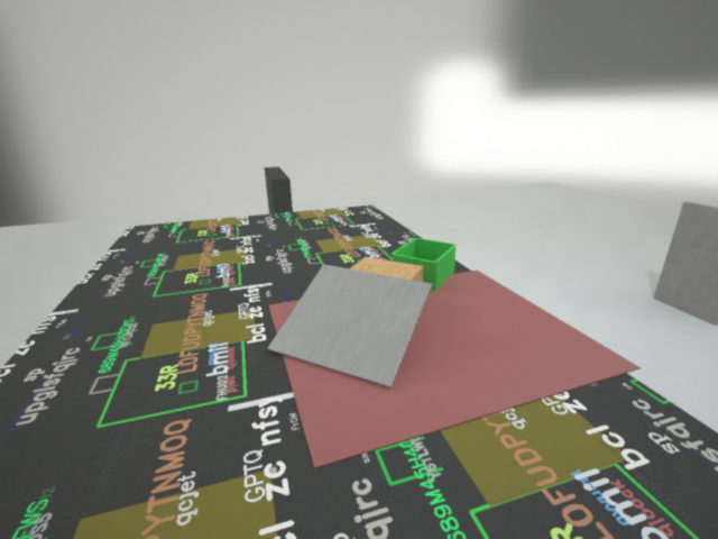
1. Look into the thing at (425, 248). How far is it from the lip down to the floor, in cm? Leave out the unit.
4.3
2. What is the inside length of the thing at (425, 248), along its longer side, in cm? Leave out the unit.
8.6
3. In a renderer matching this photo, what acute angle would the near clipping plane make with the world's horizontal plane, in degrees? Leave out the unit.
67
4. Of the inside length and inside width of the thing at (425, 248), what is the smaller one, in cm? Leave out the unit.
6.6
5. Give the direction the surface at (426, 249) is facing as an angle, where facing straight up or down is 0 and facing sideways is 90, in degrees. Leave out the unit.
90
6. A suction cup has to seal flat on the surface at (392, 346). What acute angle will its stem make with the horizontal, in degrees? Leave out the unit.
66
